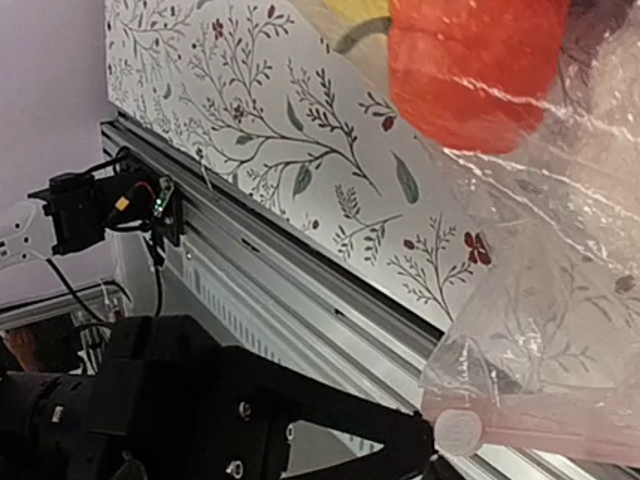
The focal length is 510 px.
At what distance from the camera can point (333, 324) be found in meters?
0.37

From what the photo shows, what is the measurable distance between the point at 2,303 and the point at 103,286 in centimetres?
18.8

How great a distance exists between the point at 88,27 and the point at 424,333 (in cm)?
66.5

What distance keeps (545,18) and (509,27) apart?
12 mm

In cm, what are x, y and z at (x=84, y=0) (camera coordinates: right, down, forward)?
(-34.6, -35.8, 64.3)

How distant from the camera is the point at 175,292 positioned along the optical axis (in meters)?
0.62

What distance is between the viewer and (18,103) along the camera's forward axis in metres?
0.65

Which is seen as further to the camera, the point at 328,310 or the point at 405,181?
the point at 328,310

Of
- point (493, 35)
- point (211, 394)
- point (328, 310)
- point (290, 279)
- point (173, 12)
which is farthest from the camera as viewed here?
point (173, 12)

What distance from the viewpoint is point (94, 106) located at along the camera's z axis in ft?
2.39

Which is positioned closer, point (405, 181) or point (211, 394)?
point (211, 394)

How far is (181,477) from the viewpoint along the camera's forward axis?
0.489ft

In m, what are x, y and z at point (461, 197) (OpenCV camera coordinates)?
(0.072, -0.021, 0.251)

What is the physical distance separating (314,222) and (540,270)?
174 mm

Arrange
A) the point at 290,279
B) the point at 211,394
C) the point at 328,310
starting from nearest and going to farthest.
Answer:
the point at 211,394, the point at 328,310, the point at 290,279

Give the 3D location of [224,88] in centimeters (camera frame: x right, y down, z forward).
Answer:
(-8.0, -12.8, 41.3)

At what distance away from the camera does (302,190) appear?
0.36 meters

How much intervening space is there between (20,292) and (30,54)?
15.89 inches

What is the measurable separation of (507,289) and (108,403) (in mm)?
187

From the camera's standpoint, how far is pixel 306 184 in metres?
0.36

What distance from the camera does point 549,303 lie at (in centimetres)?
22.5

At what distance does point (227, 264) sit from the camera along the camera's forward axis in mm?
487

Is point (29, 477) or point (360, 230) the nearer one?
point (29, 477)
